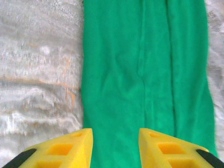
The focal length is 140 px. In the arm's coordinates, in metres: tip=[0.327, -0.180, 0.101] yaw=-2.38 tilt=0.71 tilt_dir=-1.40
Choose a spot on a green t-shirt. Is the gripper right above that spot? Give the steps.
Green t-shirt: pixel (147, 70)
Spot straight below the gripper: (86, 121)
Error right in the picture ≈ 0.096 m
Error up in the picture ≈ 0.073 m
Picture right, in the arm's axes = (cos(yaw), sin(yaw)) = (cos(-2.38), sin(-2.38)) = (-0.724, -0.690)
Picture up, in the arm's axes = (-sin(yaw), cos(yaw)) = (0.690, -0.724)
Move = error right × picture right + error up × picture up = 0.096 × (-0.724, -0.690) + 0.073 × (0.690, -0.724) = (-0.019, -0.119) m
Goal = tip + move = (0.327, -0.180) + (-0.019, -0.119) = (0.308, -0.299) m
Length of the move = √((-0.019)² + (-0.119)²) = 0.121 m
Lined up (within 0.02 m)? 0.121 ≥ 0.02, so no
